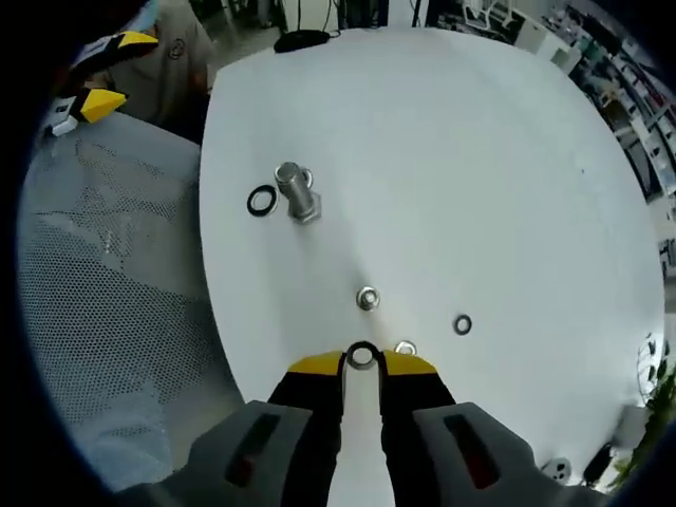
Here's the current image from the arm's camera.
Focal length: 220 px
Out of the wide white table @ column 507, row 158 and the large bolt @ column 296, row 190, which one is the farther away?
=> the wide white table
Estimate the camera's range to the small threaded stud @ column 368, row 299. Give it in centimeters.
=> 19.1 centimeters
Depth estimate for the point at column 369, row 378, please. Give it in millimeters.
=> 176 millimeters
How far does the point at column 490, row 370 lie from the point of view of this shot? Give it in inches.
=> 6.7 inches
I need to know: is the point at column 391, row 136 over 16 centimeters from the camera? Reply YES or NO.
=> YES
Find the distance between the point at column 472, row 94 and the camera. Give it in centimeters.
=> 24.9 centimeters
